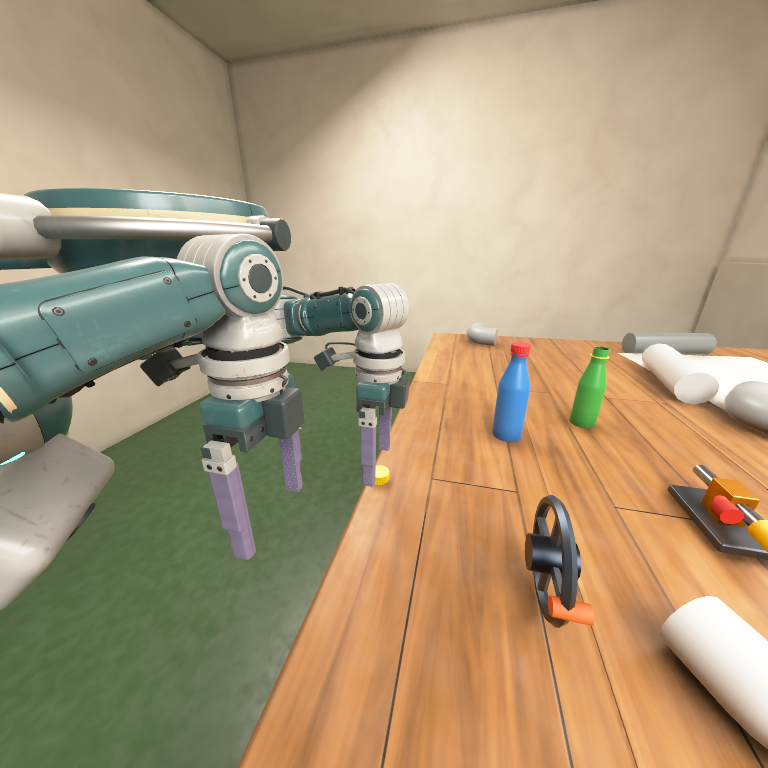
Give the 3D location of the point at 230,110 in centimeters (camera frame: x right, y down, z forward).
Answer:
(-131.0, -233.4, 269.5)

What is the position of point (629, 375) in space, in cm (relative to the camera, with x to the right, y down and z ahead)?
(78.2, -2.7, 100.6)

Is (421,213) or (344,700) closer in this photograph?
(344,700)

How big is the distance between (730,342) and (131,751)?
11.217 feet

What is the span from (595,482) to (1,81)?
2.703m

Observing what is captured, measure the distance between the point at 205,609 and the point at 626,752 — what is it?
124.1 cm

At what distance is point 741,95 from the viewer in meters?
1.986

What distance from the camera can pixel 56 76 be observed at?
1.585 m

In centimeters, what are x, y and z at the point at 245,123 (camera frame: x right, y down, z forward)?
(-120.3, -226.3, 274.3)

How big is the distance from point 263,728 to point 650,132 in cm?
334.6

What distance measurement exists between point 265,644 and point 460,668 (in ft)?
3.174

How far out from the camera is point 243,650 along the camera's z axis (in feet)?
3.149

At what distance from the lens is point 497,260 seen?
265.9 centimetres

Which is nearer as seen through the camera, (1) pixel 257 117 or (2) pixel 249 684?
(2) pixel 249 684

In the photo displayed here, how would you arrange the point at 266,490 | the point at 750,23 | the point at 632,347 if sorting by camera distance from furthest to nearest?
the point at 750,23
the point at 266,490
the point at 632,347

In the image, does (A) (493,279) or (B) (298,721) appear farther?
(A) (493,279)

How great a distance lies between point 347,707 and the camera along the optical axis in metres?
0.272

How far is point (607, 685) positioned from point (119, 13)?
3351 millimetres

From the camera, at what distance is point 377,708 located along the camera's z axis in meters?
0.272

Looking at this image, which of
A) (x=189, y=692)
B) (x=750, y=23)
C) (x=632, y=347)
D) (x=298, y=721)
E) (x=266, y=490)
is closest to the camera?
(x=298, y=721)

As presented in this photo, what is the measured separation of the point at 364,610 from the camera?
346 mm

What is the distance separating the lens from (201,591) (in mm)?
1129

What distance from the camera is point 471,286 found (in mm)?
2783
